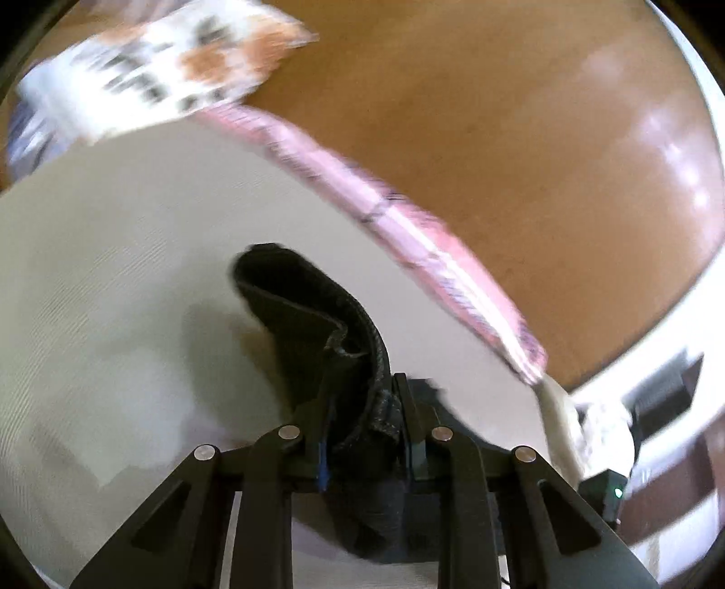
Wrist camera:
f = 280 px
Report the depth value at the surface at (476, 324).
approx. 58.7 cm

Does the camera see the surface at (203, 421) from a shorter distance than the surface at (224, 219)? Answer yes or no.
yes

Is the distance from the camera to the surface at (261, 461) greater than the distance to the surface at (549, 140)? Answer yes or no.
no

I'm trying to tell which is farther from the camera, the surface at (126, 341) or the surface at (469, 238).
the surface at (469, 238)

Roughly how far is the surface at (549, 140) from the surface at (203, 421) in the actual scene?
approx. 79.7 cm

